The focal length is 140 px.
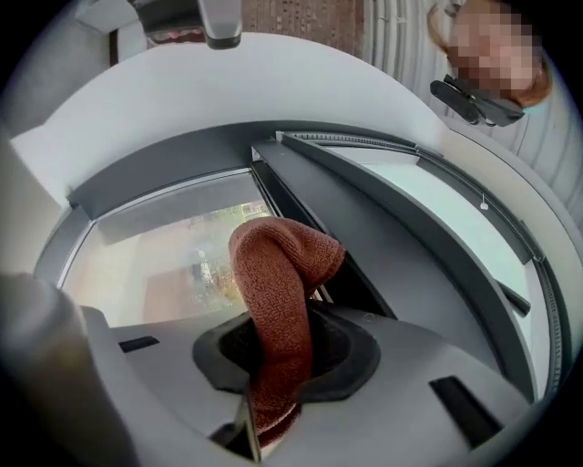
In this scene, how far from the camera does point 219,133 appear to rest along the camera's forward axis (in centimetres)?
27.4

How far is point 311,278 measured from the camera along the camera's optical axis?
0.09m

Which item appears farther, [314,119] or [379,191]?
[314,119]

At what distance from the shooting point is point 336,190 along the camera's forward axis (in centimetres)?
13.9

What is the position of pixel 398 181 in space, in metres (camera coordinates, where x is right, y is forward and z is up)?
(0.337, 0.352, 0.151)

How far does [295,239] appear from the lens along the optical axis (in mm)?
87

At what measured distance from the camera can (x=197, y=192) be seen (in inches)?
12.11

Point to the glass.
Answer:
(172,247)

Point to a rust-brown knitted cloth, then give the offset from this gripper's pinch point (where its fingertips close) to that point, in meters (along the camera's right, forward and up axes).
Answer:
[278, 302], offset (0.000, -0.034, 0.012)

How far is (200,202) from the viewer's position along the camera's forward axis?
0.930 feet

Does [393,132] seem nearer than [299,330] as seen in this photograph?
No

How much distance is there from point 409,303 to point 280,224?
0.09 m

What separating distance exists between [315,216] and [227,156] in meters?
0.33

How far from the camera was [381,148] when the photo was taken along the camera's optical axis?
424mm

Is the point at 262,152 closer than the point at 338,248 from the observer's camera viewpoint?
No

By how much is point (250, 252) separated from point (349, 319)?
0.222 feet

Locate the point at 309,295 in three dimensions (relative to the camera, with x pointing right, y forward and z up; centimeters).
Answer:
(1.3, 9.0, -4.5)

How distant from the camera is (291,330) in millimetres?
69

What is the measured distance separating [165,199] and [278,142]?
334mm
